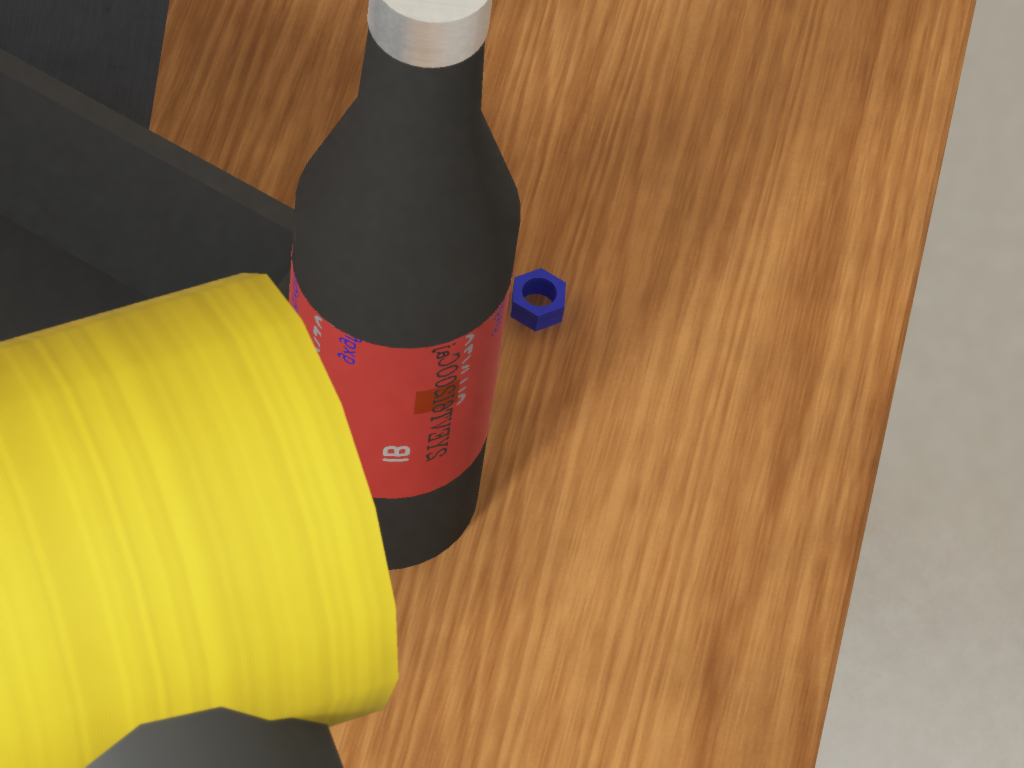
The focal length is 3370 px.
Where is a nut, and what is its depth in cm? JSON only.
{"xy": [542, 287], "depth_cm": 104.8}
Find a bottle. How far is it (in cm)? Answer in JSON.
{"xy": [412, 268], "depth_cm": 87.1}
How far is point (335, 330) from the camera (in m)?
0.898
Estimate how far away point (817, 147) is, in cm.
109.4
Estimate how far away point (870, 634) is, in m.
1.867
